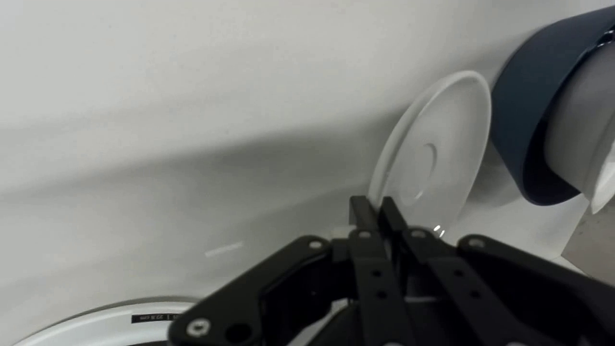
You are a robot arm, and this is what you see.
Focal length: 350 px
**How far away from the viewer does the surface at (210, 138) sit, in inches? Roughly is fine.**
9 inches

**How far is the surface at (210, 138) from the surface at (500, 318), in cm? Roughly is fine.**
19 centimeters

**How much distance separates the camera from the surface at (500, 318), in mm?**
78 millimeters

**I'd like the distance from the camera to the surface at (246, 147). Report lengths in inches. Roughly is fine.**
9 inches

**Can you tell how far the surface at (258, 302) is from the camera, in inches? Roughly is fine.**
4 inches

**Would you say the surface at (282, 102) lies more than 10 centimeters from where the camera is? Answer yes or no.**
Yes

